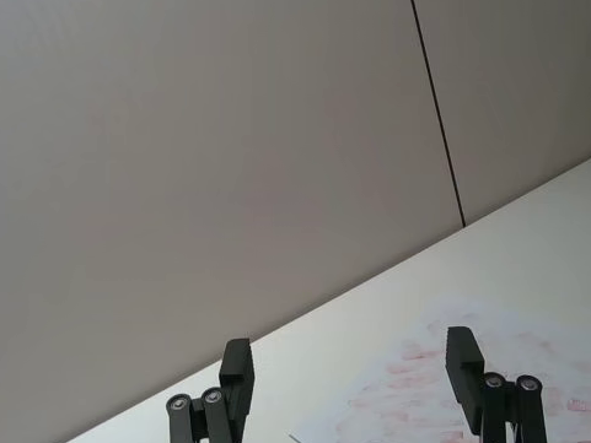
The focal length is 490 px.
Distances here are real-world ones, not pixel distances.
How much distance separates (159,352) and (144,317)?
3.8 centimetres

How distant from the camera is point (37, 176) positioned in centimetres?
39.3

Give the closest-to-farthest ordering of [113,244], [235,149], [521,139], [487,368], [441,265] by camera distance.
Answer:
[487,368]
[113,244]
[235,149]
[441,265]
[521,139]

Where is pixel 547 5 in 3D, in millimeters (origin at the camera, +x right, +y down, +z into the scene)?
(325, -279, 586)

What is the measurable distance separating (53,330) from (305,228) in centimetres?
24.2

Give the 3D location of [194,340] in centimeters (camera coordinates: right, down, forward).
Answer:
(-9.5, 11.2, 47.4)

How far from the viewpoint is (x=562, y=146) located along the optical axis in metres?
0.64

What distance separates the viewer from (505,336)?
0.39 m

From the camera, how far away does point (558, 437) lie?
29.2cm

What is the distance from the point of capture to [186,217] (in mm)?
449

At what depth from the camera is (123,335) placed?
44.6 centimetres

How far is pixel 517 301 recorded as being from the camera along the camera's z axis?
42.8 centimetres

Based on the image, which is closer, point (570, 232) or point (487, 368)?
point (487, 368)

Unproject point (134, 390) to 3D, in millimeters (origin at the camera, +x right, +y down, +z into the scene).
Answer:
(-145, 153, 458)

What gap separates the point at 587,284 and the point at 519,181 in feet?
0.77

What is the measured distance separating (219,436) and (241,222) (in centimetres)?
32.6

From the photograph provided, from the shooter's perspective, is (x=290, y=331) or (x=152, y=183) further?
(x=290, y=331)

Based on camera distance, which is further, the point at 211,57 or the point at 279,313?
the point at 279,313

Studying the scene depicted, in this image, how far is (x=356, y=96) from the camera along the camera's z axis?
0.50 metres

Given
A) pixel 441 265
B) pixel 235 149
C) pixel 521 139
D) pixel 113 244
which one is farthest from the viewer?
pixel 521 139

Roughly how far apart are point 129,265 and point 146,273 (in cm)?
1.6

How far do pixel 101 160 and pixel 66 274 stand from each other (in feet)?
0.33

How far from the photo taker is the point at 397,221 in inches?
21.68
